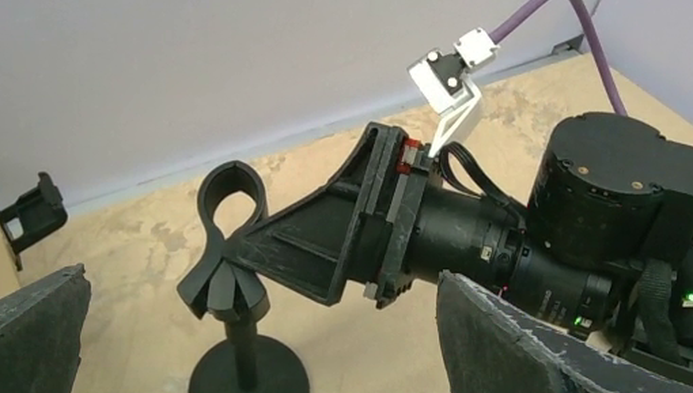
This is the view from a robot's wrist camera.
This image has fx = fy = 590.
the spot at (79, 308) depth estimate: 5.3in.
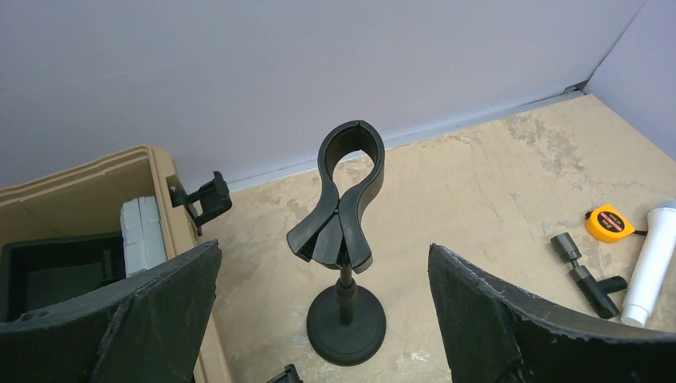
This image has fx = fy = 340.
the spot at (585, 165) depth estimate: 25.2in.
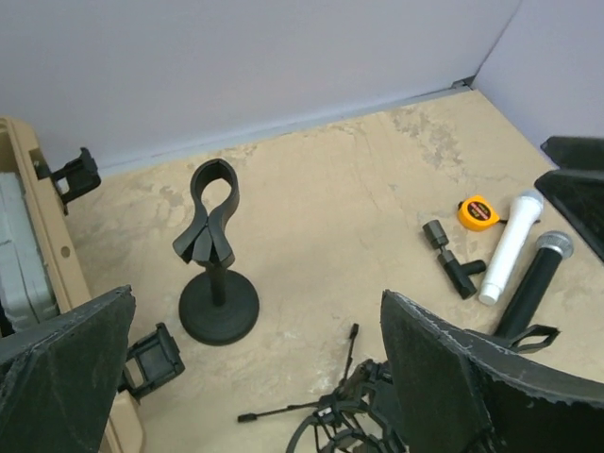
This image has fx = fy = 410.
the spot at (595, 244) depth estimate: 9.0in.
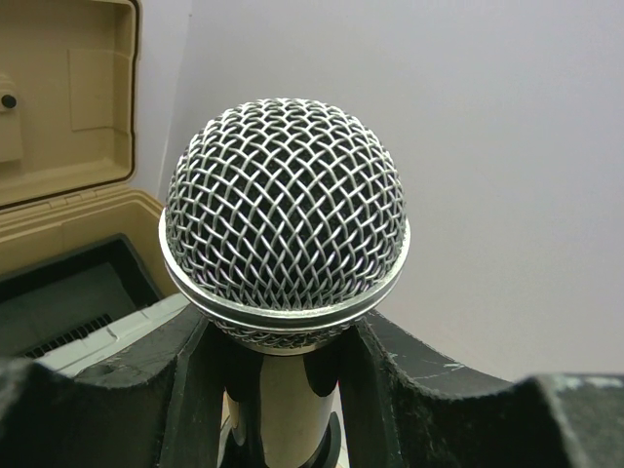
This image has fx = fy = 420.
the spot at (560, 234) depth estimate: 13.8in.
